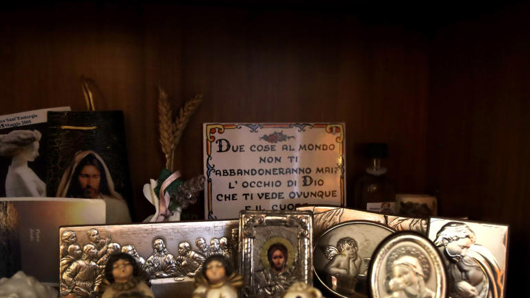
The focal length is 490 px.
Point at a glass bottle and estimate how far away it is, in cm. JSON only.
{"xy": [376, 182], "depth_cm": 59.8}
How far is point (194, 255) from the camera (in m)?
0.471
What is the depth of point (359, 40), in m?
0.600
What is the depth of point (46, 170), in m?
0.525
